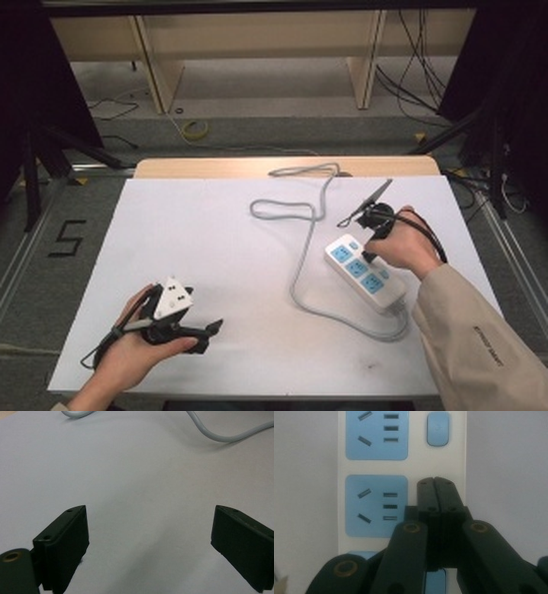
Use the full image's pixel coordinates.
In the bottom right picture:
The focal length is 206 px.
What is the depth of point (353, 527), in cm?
11.3
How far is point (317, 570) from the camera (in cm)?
14.4
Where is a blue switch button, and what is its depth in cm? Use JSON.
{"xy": [438, 427], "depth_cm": 10.8}
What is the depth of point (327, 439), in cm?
14.1
